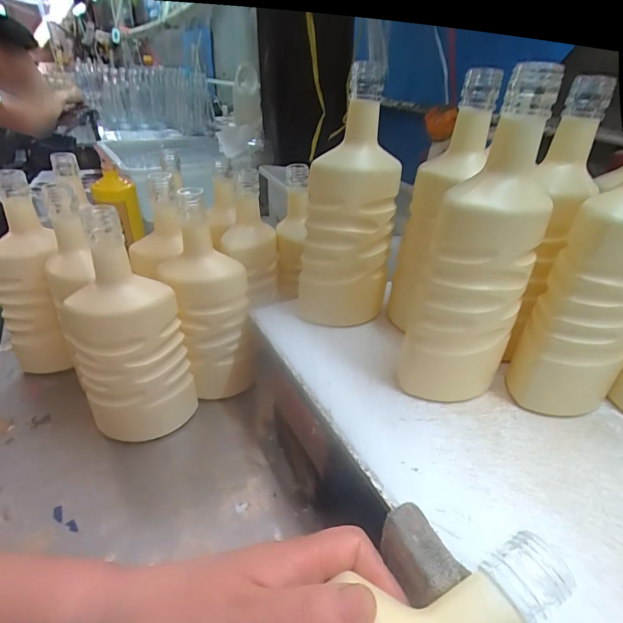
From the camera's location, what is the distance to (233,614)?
16.8 centimetres

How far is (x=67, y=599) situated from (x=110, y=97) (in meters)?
1.480

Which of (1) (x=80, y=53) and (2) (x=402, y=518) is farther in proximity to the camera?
(1) (x=80, y=53)

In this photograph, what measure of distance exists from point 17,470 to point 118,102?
48.64 inches

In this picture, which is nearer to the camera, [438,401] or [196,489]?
[438,401]

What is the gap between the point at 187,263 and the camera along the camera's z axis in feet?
1.443

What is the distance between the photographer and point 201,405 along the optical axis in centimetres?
49.7

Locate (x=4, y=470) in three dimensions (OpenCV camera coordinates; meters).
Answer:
(-0.317, 0.164, 0.406)

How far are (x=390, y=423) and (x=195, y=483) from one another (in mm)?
226

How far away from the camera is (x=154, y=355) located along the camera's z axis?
40.5 centimetres

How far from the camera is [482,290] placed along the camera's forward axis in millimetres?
294

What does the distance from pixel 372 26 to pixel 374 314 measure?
0.495 metres

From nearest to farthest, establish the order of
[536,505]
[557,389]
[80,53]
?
[536,505], [557,389], [80,53]

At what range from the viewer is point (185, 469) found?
0.424m

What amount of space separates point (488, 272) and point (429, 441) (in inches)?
5.46

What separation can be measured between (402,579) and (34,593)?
0.189 metres

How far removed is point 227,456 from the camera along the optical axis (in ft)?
1.432

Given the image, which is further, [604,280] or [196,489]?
[196,489]

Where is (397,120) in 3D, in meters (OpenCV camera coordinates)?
(0.189, -0.418, 0.860)

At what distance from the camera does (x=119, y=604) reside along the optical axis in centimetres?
18.0

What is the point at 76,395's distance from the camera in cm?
50.2

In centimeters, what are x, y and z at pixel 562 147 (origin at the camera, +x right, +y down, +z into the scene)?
(21.9, -14.3, 34.4)

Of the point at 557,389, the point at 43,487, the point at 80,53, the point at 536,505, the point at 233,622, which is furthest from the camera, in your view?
the point at 80,53
